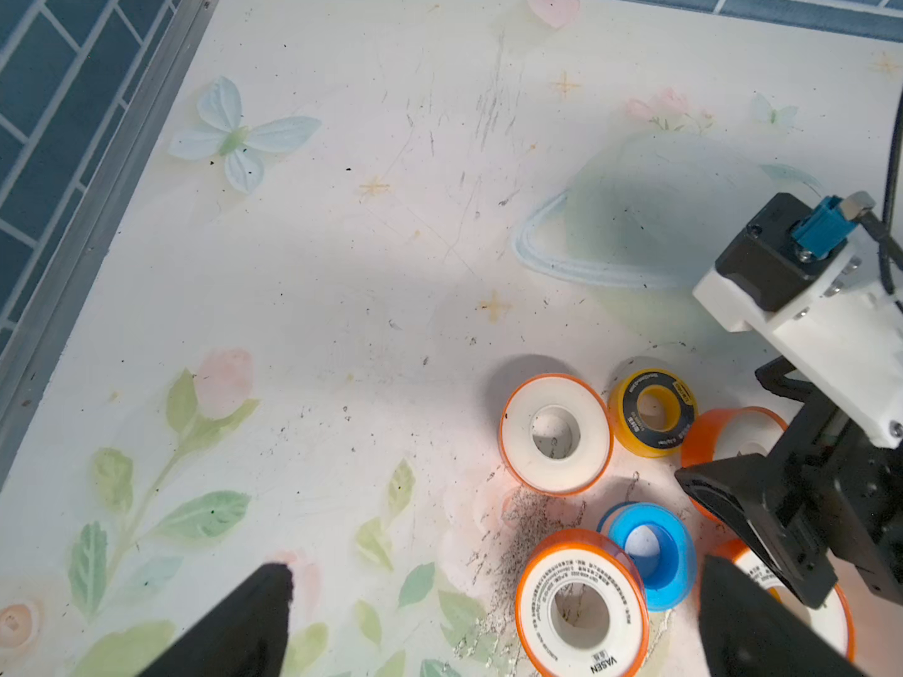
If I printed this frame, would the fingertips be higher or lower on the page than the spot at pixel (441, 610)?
higher
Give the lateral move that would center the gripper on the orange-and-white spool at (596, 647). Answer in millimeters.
right: 56
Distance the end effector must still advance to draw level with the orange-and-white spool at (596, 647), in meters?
0.067
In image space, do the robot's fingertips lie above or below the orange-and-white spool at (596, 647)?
above
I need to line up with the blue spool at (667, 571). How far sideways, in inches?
right: 4.2
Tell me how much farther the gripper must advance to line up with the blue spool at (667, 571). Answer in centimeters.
10.5
